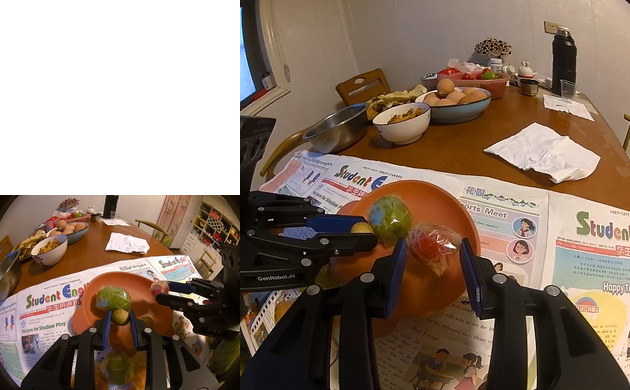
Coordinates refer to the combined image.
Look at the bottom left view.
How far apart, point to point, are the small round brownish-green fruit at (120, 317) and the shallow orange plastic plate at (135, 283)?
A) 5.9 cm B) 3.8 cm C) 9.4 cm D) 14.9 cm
C)
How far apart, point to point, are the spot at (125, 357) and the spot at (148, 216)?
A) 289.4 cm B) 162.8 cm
B)
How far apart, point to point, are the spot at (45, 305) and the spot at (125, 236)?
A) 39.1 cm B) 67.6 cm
A)
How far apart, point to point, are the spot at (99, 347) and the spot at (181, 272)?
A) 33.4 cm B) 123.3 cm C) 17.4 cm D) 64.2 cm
A)
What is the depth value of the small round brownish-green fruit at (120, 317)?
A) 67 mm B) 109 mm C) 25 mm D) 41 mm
B)
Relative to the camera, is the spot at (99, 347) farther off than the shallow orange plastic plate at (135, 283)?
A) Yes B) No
B)
